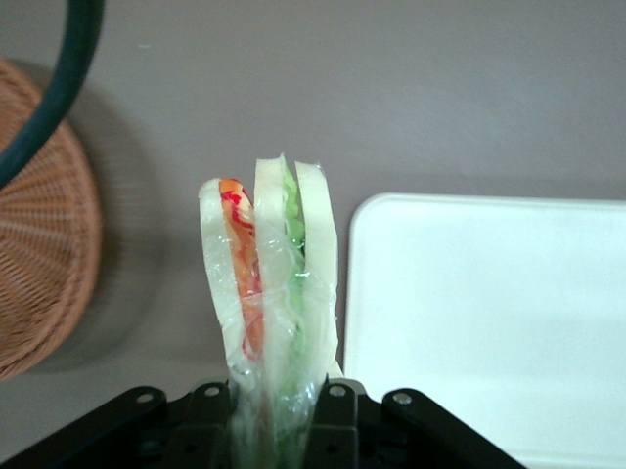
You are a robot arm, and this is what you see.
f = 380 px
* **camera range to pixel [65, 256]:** 13.5 inches
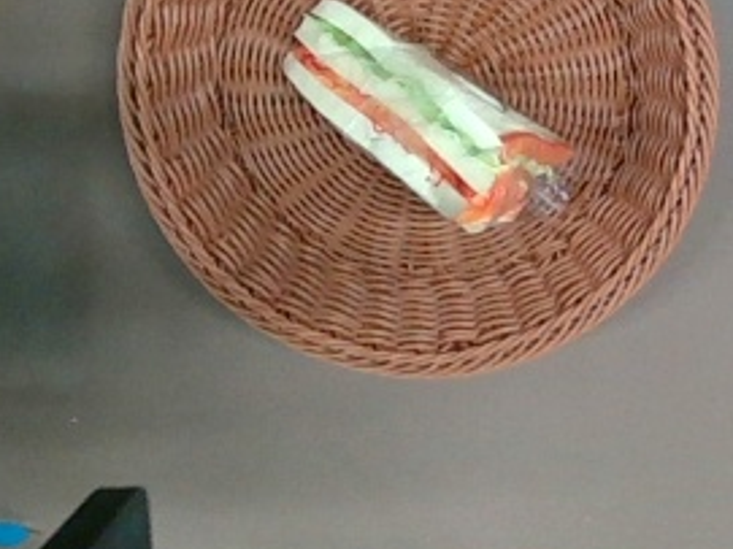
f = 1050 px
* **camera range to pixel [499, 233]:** 22.6 inches
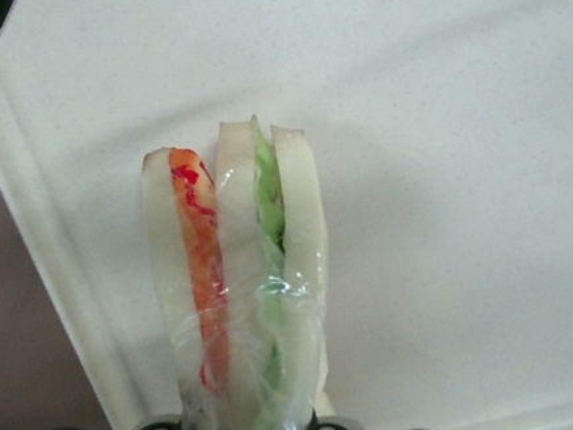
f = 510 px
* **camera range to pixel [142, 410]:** 8.6 inches
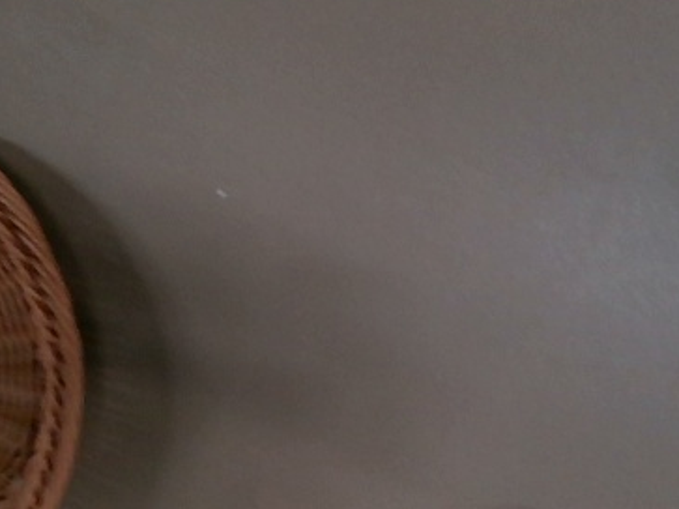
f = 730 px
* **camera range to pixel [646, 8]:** 14.4 inches
